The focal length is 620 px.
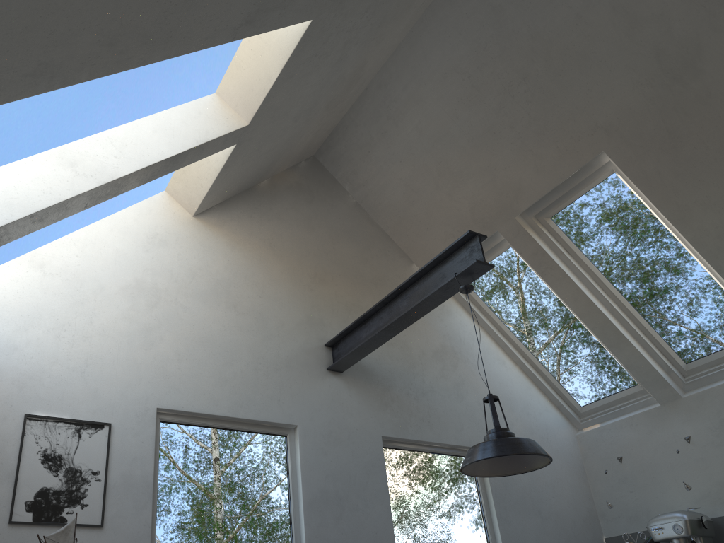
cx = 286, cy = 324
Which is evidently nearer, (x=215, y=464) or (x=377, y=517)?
(x=215, y=464)

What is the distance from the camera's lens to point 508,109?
4.35 meters

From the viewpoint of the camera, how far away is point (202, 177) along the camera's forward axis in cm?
427

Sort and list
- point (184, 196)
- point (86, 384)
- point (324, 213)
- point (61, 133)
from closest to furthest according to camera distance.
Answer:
point (86, 384)
point (184, 196)
point (324, 213)
point (61, 133)

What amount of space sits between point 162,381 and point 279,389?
0.83 m

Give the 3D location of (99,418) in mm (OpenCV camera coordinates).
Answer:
(-1085, 544, 3583)

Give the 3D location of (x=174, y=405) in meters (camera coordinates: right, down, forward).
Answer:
(-0.70, 0.50, 3.84)

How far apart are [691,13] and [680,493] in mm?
3307

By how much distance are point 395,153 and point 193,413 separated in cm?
272

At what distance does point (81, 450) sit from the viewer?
11.3ft

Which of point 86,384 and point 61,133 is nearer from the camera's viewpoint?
point 86,384

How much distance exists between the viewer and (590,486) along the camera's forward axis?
532 centimetres

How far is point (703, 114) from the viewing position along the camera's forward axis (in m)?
3.71

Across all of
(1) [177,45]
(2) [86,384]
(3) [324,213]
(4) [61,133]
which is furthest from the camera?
(4) [61,133]

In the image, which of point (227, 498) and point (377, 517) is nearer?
point (227, 498)

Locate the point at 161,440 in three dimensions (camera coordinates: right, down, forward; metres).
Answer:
(-0.77, 0.71, 3.80)

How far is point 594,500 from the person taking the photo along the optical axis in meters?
5.26

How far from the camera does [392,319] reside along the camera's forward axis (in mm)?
4006

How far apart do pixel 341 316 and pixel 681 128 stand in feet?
8.31

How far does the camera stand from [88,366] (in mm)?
3690

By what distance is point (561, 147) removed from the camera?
14.1ft

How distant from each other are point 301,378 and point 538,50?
2.70m

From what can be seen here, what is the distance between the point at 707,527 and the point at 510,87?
3.30m
